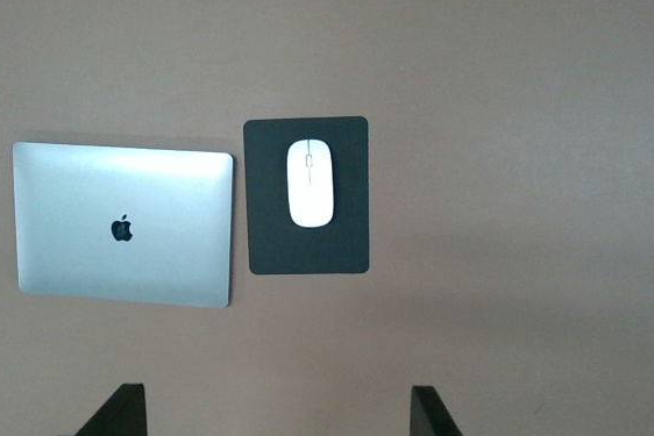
Input: With only leftward moves allowed in the camera's view, which of the mouse @ [308, 155] or the silver laptop @ [118, 222] should be moved to close the gap between them?
Output: the mouse
Input: In image pixels, stepping by dx = x of the mouse @ [308, 155] minus x of the silver laptop @ [118, 222] moves you which way, left or right?
Output: right
Input: Shooting from very close at one fixed distance, which of the mouse @ [308, 155] or the silver laptop @ [118, 222] would need more photos stitched together to cover all of it?
Output: the silver laptop
Input: Would making a life-size cutout of the mouse @ [308, 155] as large as the silver laptop @ [118, 222] really is require scaling it up?
Output: yes
